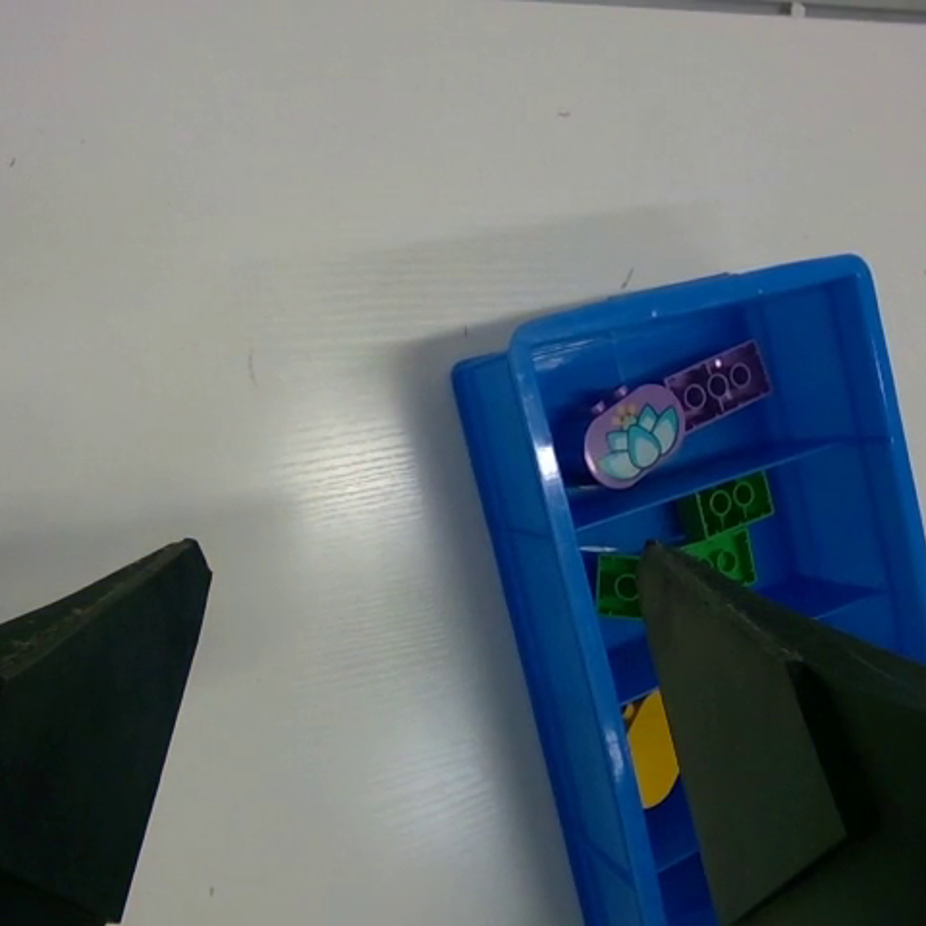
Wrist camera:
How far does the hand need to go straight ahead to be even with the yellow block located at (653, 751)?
4.9cm
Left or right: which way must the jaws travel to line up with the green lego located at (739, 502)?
right
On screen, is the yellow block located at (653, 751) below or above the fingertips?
below
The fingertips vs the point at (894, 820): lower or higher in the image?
higher
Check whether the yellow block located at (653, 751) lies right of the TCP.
yes
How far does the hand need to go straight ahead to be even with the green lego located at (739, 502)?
16.2cm
